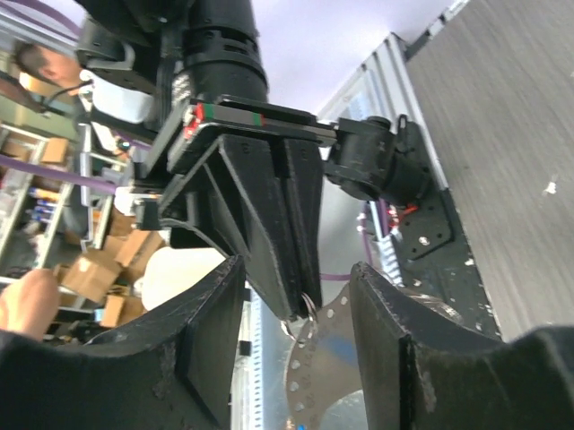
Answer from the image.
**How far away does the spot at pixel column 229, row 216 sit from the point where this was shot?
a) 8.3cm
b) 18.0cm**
b

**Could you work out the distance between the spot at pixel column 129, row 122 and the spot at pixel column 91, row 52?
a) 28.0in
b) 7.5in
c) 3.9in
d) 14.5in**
b

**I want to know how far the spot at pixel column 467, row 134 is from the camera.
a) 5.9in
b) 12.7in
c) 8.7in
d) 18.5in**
d

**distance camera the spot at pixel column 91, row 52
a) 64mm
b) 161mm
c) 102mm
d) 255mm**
d

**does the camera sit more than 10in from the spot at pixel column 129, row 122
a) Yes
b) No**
a

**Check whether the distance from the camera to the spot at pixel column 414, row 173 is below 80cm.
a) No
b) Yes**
b

